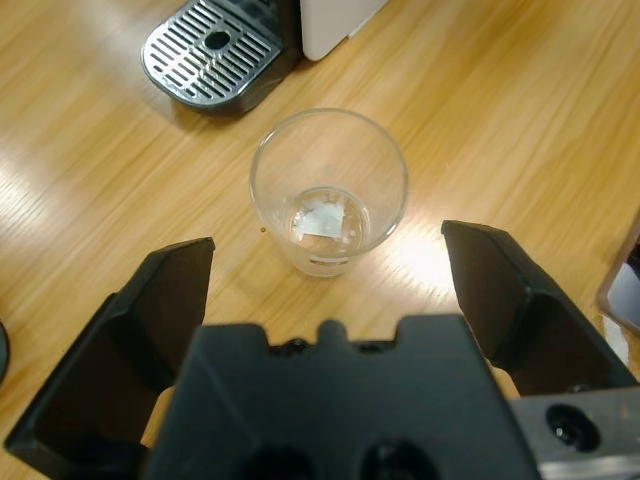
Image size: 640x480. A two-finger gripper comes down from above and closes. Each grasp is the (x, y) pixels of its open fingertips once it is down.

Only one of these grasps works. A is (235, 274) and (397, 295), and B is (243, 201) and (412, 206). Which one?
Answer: B

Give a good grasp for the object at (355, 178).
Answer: [[244, 191], [412, 214]]

